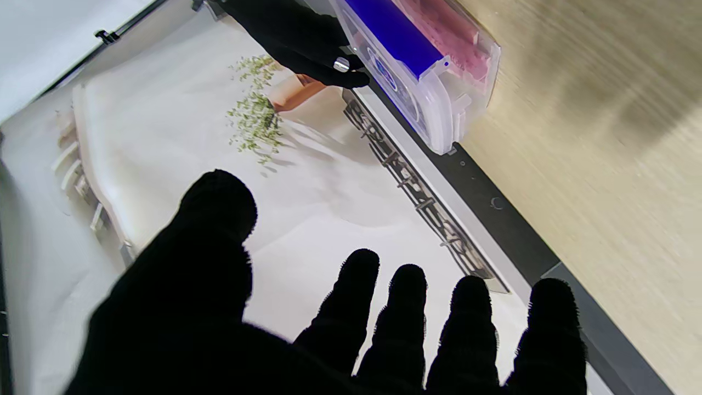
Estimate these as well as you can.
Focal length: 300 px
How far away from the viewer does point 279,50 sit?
Maybe 293 mm.
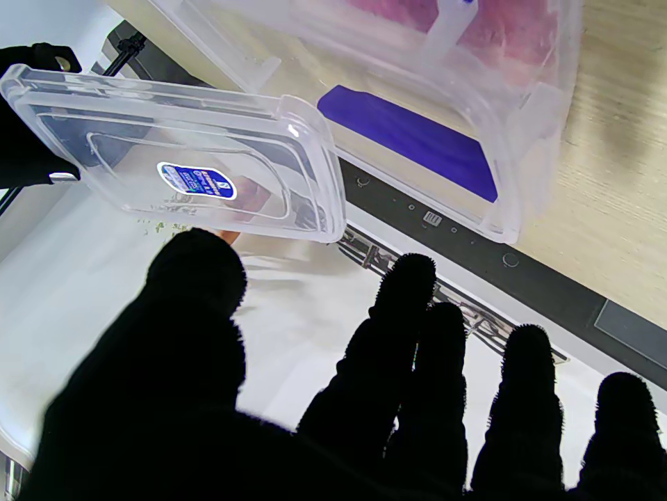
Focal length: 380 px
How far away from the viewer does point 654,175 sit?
Maybe 169 mm.
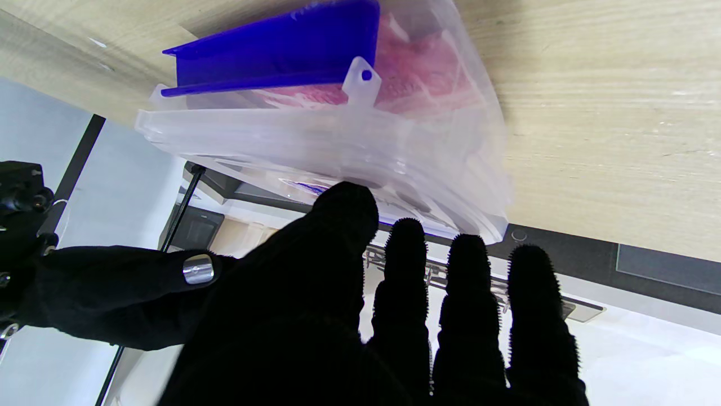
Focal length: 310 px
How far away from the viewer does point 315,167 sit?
Maybe 117 mm.
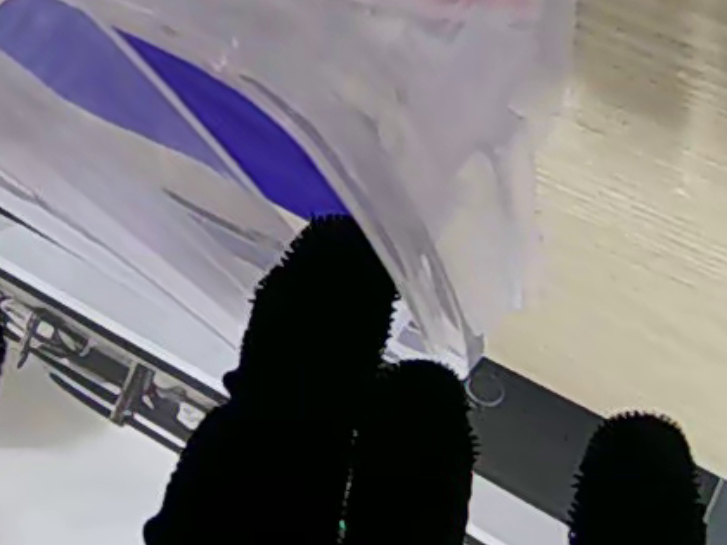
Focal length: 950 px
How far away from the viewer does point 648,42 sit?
Maybe 183 mm.
